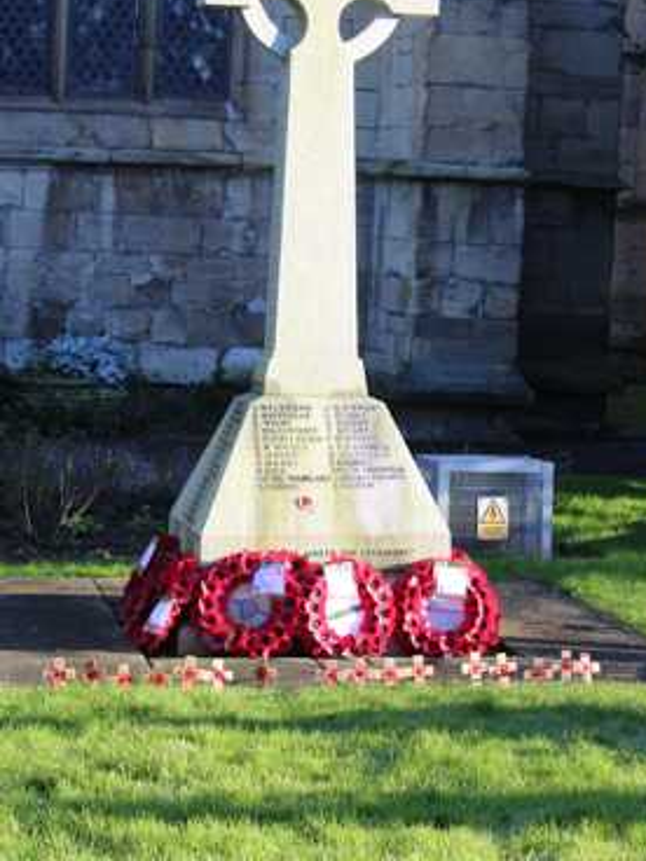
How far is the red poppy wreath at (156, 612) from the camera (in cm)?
693.0
